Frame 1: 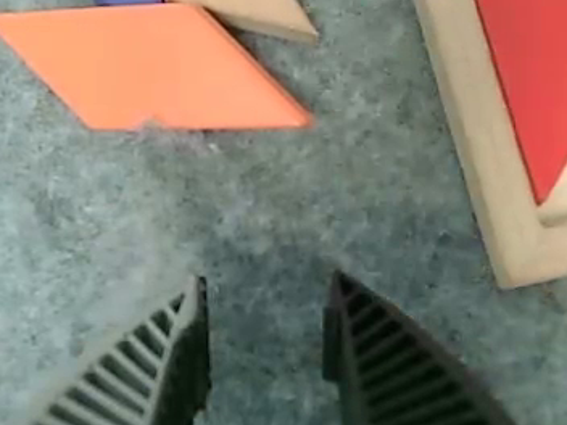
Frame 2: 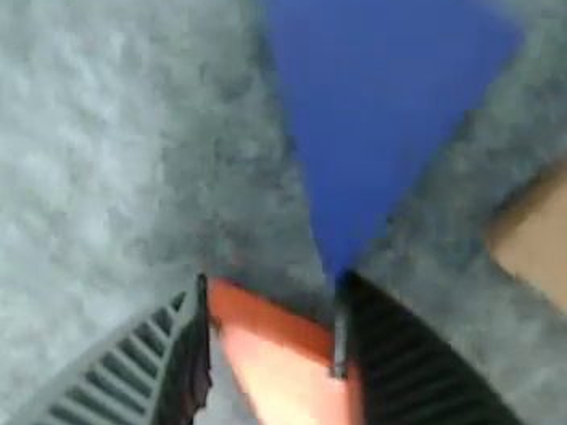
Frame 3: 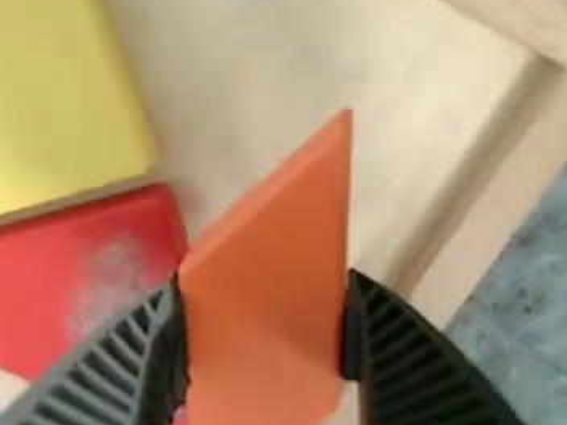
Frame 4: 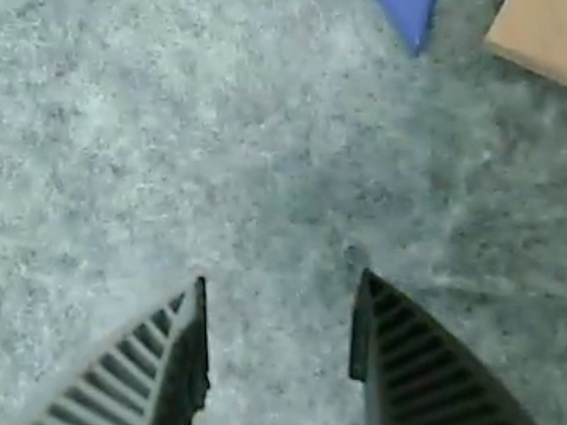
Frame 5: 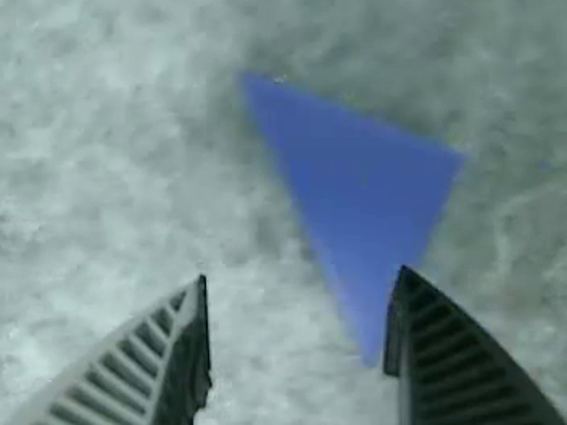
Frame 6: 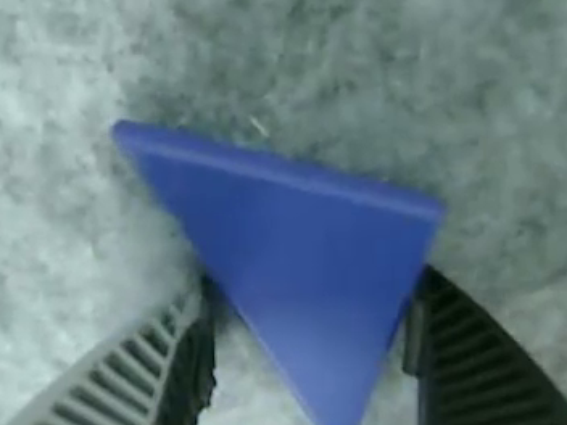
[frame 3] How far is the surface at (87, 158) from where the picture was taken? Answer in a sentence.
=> The surface at (87, 158) is at a depth of 13.1 cm.
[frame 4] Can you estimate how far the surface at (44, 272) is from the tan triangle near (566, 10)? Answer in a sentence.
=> The straight-line distance between the tan triangle near (566, 10) and the surface at (44, 272) is 12.2 cm.
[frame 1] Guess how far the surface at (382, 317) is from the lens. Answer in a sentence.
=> The distance between the camera and the surface at (382, 317) comes out to 11.8 cm.
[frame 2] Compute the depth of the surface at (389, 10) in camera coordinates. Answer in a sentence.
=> Measured from the camera, the surface at (389, 10) is 9.7 cm away.
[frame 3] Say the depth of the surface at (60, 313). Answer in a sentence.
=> The camera is separated from the surface at (60, 313) by 14.2 cm.
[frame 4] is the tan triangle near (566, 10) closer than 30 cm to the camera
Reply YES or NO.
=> YES
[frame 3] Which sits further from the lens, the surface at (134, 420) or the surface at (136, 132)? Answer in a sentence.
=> Checking the surface at (136, 132) against the surface at (134, 420), the farther from the camera turns out to be the surface at (136, 132).
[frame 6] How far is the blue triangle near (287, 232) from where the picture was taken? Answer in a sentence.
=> Relative to the camera, the blue triangle near (287, 232) sits at a depth of 10.1 cm.
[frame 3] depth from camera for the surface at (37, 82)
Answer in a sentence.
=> Along the camera's viewing axis, the surface at (37, 82) is 12.5 cm out.
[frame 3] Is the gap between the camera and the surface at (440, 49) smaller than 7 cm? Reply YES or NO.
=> NO
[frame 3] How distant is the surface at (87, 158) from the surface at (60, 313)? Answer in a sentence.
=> The distance from the surface at (60, 313) to the surface at (87, 158) is 3.2 cm.
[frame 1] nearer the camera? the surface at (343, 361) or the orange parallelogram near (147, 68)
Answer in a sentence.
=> Comparing how far the surface at (343, 361) and the orange parallelogram near (147, 68) are from the camera, the nearer is the surface at (343, 361).
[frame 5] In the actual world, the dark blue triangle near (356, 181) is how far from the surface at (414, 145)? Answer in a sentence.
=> The distance separating the dark blue triangle near (356, 181) and the surface at (414, 145) is roughly 1.3 cm.
